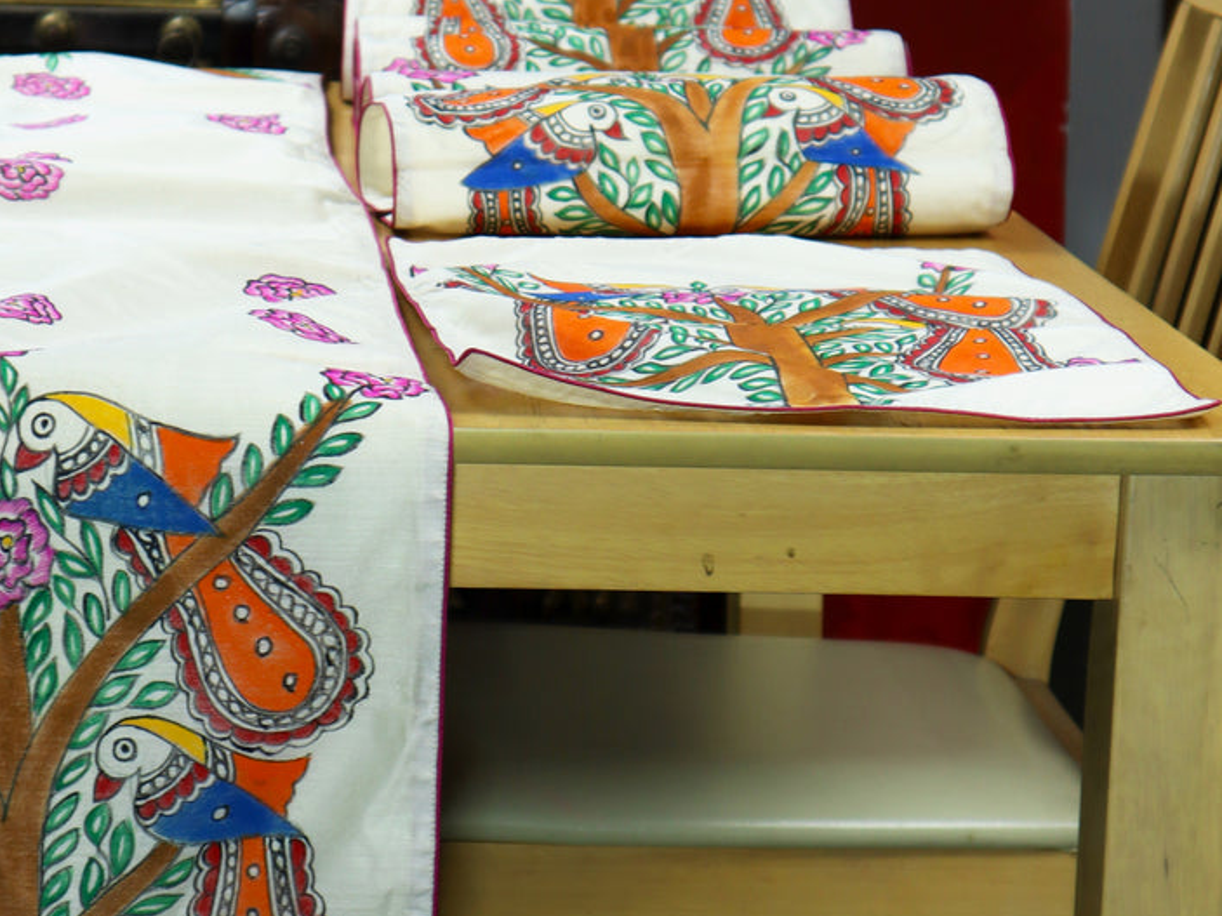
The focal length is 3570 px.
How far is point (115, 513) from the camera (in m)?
1.42
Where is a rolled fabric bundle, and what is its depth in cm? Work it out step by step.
Pixel: (692, 157)
Edges: (358, 157), (1005, 157)
Span in pixels = 1005 - 358 = 647 px
Physical span ~ 31.7 cm
Distance = focal length * physical span / span in pixels = 3570 * 31.7 / 647 = 174.9 cm
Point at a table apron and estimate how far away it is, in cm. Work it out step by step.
Pixel: (784, 532)
Edges: (451, 527), (1113, 537)
Span in pixels = sqrt((1113 - 451)**2 + (537 - 527)**2) = 662 px
Physical span ~ 26.7 cm
Distance = focal length * physical span / span in pixels = 3570 * 26.7 / 662 = 144.0 cm
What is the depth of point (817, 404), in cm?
143.0
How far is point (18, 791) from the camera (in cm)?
145.3
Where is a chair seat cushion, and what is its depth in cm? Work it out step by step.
Pixel: (739, 741)
Edges: (447, 725), (1078, 772)
Span in pixels = sqrt((1078 - 447)**2 + (772 - 725)**2) = 633 px
Physical span ~ 29.9 cm
Distance = focal length * physical span / span in pixels = 3570 * 29.9 / 633 = 168.6 cm
